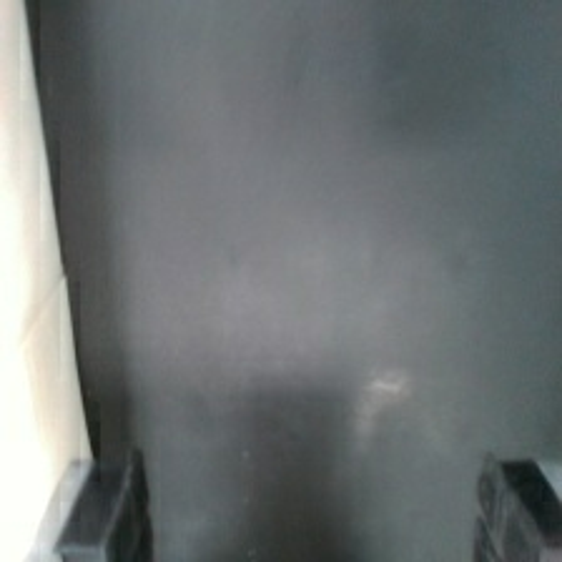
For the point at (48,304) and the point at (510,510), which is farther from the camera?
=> point at (48,304)
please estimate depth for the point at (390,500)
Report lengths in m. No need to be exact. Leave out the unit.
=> 0.15
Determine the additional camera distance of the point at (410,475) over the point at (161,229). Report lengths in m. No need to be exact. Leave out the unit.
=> 0.03
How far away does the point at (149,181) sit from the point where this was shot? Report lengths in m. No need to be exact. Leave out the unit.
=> 0.11
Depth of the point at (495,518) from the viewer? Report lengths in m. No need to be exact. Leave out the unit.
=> 0.08
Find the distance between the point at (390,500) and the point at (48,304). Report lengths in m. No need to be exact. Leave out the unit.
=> 0.12
